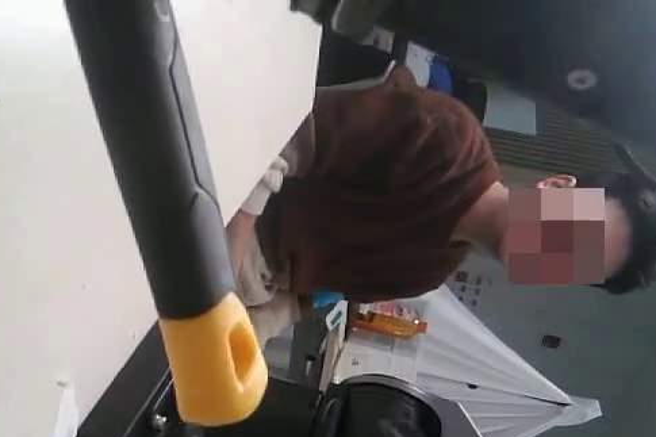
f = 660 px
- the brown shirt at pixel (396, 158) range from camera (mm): 989
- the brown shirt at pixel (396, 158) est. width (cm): 27
